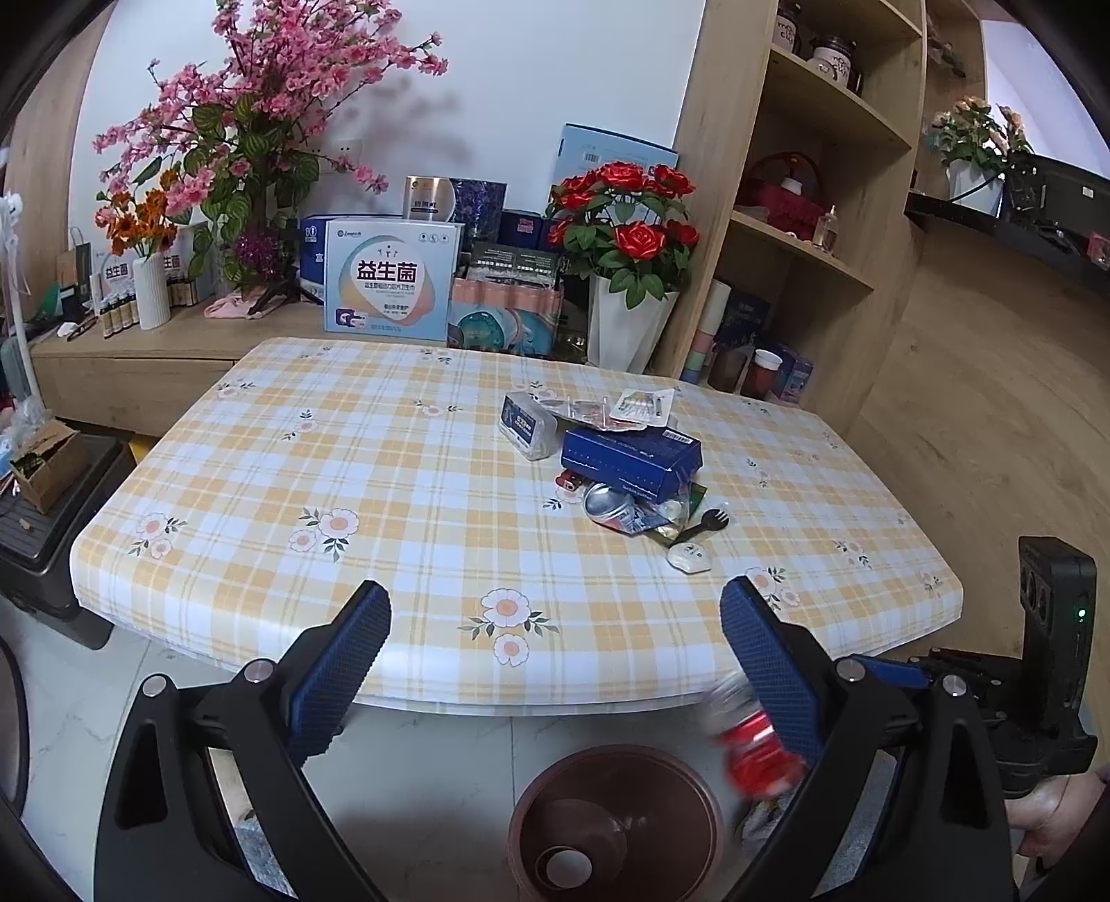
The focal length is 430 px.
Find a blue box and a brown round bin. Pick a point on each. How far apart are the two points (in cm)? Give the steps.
Blue box: at (657, 461), depth ≈ 40.9 cm
Brown round bin: at (626, 815), depth ≈ 51.2 cm
Difference across the image ≈ 57.9 cm
Depth difference = 51.2 - 40.9 = 10.3 cm
Straight-line distance = √(difference across the image² + depth difference²) = √(57.9² + 10.3²) = 58.8 cm
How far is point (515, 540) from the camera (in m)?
0.388
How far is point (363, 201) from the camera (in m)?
0.856
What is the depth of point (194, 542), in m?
0.284
